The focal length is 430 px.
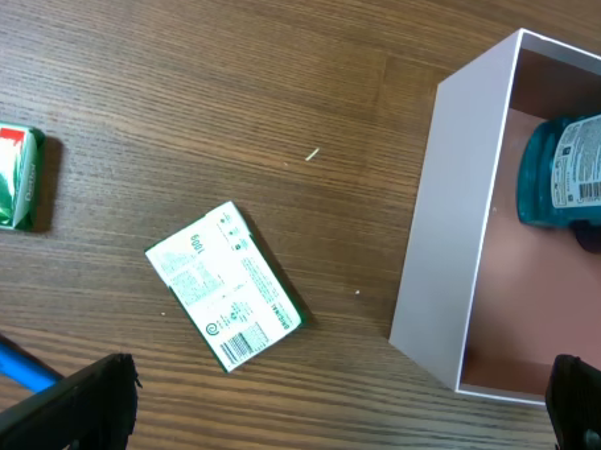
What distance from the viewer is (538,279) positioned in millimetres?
311

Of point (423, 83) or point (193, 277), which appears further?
point (423, 83)

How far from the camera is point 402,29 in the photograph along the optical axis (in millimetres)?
298

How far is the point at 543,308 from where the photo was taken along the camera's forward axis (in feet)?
1.022

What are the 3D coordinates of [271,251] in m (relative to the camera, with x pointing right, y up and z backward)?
(-0.018, -0.017, -0.284)

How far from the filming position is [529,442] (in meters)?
0.311

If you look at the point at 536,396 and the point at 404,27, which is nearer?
the point at 536,396

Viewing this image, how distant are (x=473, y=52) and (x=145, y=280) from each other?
0.911 feet

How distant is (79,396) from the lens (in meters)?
0.080

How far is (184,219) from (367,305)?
133 millimetres

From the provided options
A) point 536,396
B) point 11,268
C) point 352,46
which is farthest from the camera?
point 352,46

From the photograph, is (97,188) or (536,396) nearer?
(536,396)

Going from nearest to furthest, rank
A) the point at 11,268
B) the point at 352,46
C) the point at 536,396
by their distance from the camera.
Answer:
1. the point at 536,396
2. the point at 11,268
3. the point at 352,46

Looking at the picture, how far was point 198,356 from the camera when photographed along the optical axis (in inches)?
10.92

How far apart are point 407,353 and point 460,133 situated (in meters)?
0.138

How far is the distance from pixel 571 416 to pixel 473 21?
30.4cm

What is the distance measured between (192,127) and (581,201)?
0.245m

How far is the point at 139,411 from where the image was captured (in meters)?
0.272

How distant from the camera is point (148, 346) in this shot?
273 millimetres

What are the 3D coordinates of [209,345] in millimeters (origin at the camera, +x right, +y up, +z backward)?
(-51, -69, -252)

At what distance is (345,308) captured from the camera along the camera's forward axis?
0.291m

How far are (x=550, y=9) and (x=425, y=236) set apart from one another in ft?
0.713

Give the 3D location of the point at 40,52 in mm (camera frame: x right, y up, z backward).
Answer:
(-152, 102, -266)
